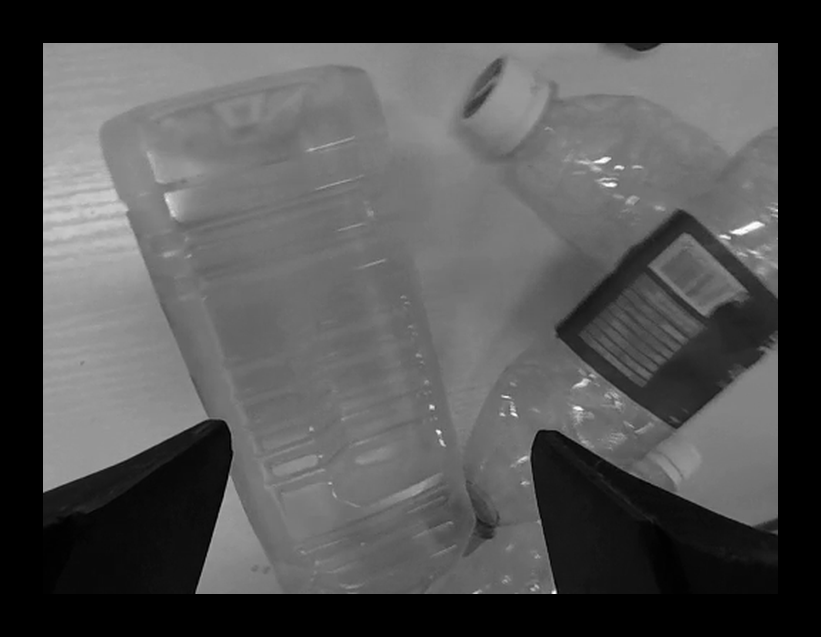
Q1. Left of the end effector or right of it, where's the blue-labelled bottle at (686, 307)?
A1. Right

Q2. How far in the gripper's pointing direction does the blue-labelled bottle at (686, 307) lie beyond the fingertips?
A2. 0.065 m

